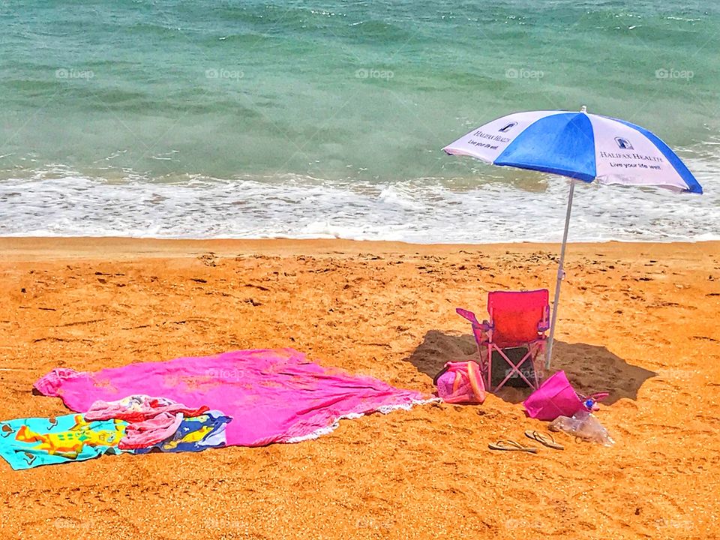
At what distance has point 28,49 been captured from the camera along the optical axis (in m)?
17.5

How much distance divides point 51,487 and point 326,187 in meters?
7.58

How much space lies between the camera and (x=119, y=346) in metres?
6.37

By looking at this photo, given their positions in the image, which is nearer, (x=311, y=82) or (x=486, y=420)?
(x=486, y=420)

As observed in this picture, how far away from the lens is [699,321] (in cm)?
698

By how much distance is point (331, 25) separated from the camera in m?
19.7

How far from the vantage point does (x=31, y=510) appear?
4.24 metres

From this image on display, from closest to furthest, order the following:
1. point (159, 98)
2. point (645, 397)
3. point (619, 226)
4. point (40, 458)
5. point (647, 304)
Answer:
point (40, 458) < point (645, 397) < point (647, 304) < point (619, 226) < point (159, 98)

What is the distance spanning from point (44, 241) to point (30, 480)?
531 cm

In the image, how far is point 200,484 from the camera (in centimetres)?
452

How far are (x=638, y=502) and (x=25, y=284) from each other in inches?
236

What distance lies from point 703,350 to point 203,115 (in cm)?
1078

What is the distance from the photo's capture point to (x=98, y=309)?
23.1 feet

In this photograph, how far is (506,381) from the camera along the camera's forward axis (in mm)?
5832

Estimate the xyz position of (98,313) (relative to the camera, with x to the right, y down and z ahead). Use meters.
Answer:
(-2.45, 0.40, 6.96)

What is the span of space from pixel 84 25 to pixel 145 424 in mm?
16958

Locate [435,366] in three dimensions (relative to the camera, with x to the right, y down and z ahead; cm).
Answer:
(63, 80, 618)

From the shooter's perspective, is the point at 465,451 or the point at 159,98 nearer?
the point at 465,451

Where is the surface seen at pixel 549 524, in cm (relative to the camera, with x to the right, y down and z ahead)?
(108, 145, 422)

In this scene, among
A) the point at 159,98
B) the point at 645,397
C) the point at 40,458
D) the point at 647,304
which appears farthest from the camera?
the point at 159,98

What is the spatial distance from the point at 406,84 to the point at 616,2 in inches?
411

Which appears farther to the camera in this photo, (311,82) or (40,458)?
(311,82)

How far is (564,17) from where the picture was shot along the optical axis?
21219 mm
